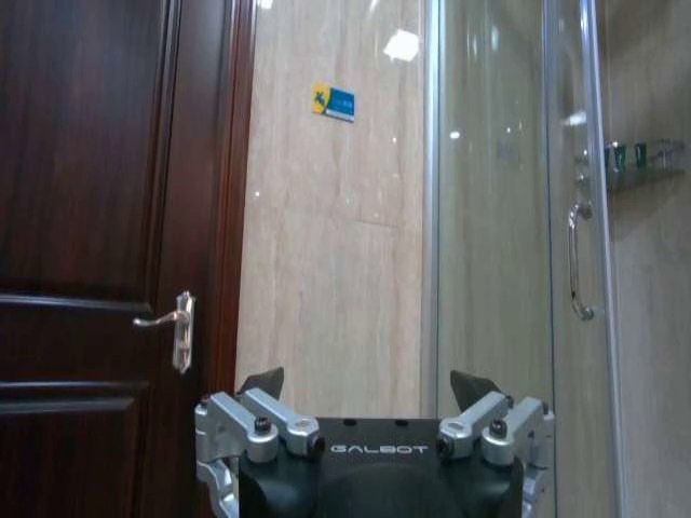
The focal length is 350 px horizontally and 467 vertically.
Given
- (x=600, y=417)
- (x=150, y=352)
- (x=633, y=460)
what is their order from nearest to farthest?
(x=600, y=417) → (x=150, y=352) → (x=633, y=460)

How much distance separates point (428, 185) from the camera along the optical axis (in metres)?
1.04

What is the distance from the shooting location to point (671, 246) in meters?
1.21

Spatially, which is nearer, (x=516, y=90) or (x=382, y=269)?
(x=516, y=90)

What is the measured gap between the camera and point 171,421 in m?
0.85

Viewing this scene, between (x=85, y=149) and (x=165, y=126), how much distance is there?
181mm

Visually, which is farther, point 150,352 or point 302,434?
point 150,352

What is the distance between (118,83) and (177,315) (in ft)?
1.51

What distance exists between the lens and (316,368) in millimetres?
896

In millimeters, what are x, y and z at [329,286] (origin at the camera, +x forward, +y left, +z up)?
(926, 50, -46)

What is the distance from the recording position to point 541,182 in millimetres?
704

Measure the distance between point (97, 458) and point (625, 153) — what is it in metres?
1.78

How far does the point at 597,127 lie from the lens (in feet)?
2.10

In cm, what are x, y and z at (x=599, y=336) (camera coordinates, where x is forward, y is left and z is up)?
(60.4, -43.6, -9.5)

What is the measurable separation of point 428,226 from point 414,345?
26.5 cm

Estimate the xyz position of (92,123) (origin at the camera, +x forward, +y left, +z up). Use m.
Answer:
(0.845, 0.621, 0.254)

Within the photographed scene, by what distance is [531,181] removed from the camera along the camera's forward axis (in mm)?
733

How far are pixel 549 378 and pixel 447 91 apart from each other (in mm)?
689

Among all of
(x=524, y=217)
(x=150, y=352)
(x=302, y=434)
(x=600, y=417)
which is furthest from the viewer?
(x=150, y=352)

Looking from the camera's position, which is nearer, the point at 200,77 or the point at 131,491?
the point at 131,491

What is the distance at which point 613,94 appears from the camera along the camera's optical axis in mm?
1422

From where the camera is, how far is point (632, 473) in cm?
123.6

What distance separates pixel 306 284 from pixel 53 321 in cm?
57.3
